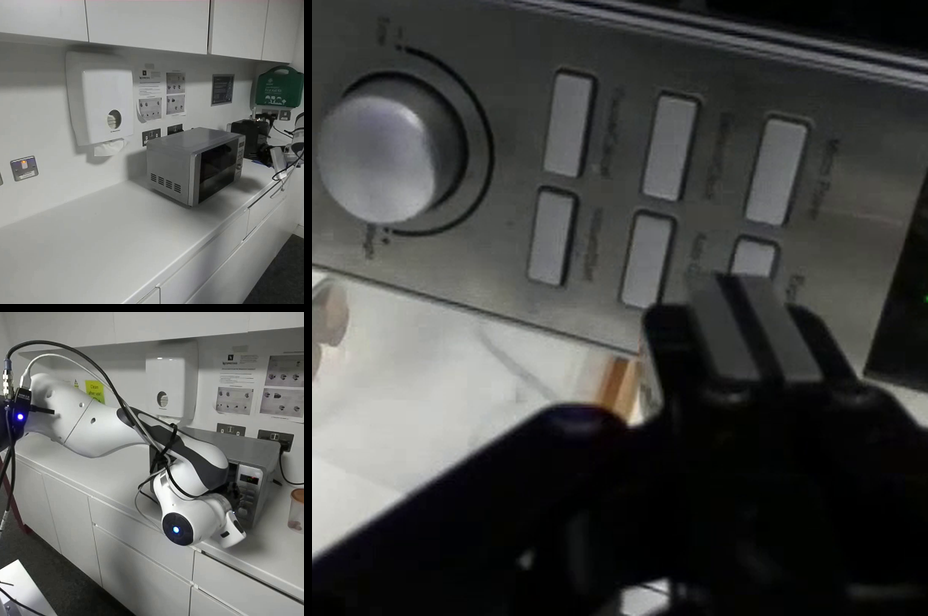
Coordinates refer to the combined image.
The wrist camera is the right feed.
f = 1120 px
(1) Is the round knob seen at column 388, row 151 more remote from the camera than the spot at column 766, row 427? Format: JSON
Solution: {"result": true}
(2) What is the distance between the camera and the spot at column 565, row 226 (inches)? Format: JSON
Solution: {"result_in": 9.5}
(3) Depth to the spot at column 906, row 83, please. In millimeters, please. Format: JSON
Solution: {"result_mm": 207}
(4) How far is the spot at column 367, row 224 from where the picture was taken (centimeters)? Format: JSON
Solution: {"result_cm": 25.6}
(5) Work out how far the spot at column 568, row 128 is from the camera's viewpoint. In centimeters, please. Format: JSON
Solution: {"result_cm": 23.0}
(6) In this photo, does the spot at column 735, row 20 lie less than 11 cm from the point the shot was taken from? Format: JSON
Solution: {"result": false}
